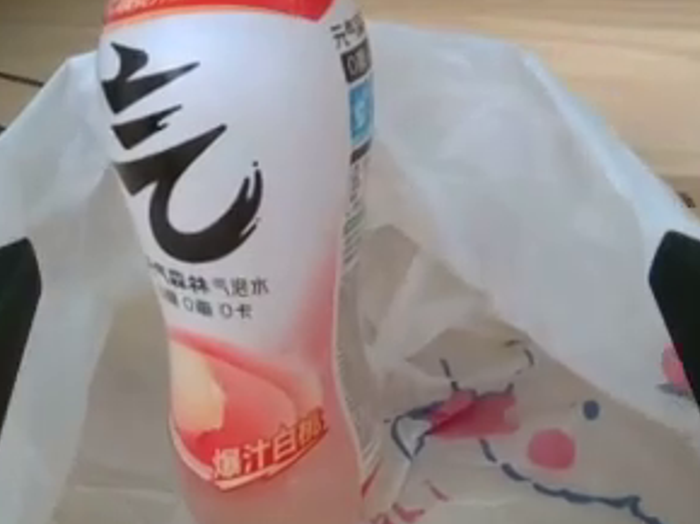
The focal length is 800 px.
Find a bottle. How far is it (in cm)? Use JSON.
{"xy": [235, 54], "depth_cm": 16.2}
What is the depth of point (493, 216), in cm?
27.5
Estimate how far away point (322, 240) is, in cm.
18.8
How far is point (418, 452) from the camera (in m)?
0.282
